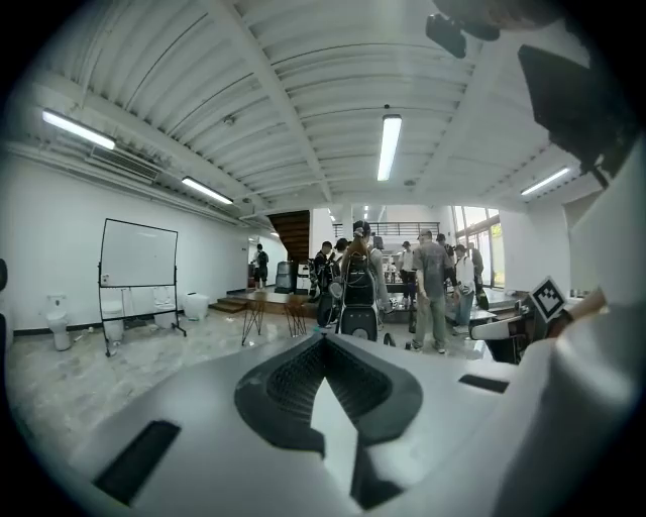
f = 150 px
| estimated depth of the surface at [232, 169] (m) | 2.33 |
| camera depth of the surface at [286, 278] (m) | 4.78 |
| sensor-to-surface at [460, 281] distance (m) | 2.09 |
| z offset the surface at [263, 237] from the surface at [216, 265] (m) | 1.43 |
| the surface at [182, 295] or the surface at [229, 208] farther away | surface at [229, 208] |
